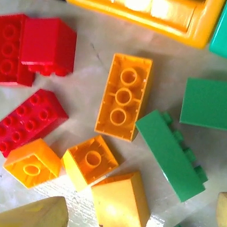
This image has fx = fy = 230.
Operator: In image space from the wrist cam, does the gripper go up or down toward the loose legos near [123, 96]?
Robot: up
Operator: fingertips to the loose legos near [123, 96], forward component along the gripper's pointing direction only in cm? Digits only.
Robot: 10.1
Operator: The loose legos near [123, 96]: left or right of the hand?
Robot: left
